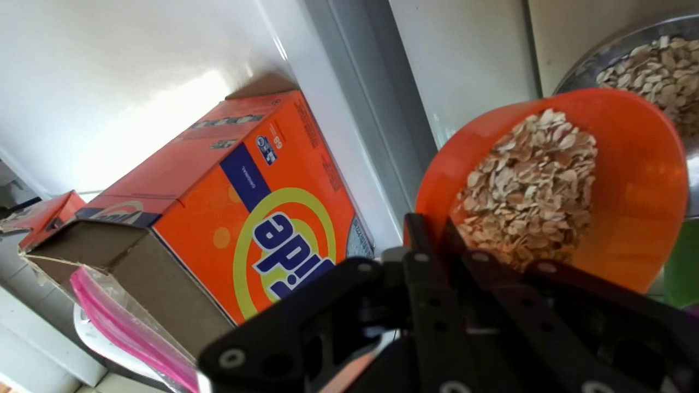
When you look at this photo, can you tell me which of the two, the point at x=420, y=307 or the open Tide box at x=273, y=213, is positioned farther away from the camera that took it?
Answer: The open Tide box at x=273, y=213, by depth.
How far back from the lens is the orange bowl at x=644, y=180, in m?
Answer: Around 0.186 meters.
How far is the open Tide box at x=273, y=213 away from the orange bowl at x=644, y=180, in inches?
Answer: They're about 10.0 inches apart.
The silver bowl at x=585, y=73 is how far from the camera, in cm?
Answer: The depth is 21.9 centimeters.
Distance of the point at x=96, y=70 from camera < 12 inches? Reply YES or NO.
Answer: NO
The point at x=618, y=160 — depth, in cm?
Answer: It's 19.1 centimeters away.
